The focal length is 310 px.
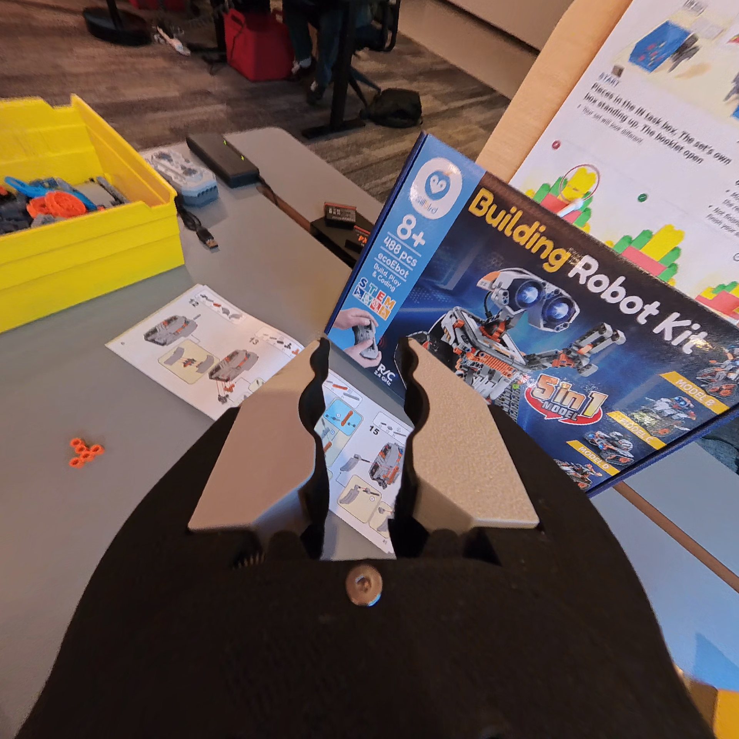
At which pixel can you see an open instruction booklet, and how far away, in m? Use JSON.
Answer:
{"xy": [199, 351], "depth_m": 0.351}

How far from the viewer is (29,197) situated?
1.256 feet

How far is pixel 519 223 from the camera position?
24.8 centimetres

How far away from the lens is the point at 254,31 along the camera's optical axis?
2211 millimetres

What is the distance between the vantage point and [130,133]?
64.65 inches

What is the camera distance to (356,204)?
0.574m

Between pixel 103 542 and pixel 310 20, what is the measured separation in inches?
118.23

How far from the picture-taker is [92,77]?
182.0 centimetres

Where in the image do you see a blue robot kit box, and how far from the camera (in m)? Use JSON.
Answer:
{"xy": [520, 319], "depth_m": 0.270}

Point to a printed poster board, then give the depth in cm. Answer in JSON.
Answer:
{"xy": [639, 139], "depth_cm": 25.2}

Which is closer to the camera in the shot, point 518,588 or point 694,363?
point 518,588

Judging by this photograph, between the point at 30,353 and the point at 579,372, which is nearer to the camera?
the point at 579,372

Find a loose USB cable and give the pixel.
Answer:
[199, 231]

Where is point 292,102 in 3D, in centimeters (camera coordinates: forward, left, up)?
(225.7, 56.2, 194.3)

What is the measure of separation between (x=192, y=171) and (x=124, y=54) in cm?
273.5

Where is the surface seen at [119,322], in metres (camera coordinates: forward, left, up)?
(0.349, 0.281, 0.053)

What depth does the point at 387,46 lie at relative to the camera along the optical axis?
221.7 cm

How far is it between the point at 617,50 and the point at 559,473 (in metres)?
0.351

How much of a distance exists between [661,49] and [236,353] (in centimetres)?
44.5

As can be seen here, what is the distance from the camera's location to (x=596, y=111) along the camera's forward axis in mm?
259

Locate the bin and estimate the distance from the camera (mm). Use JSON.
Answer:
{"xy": [99, 248], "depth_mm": 317}
